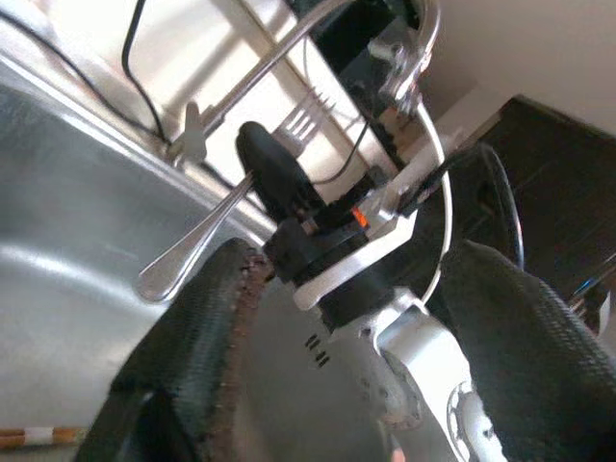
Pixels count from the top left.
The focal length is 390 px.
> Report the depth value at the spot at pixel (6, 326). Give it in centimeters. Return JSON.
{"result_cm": 37.3}
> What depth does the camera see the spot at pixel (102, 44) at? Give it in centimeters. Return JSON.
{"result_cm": 42.6}
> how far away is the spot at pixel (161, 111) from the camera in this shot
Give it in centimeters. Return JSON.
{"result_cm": 50.2}
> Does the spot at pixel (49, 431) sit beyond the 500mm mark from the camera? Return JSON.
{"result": false}
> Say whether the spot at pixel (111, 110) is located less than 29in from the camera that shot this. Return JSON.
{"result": true}
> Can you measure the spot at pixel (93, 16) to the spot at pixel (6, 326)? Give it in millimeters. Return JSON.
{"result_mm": 328}
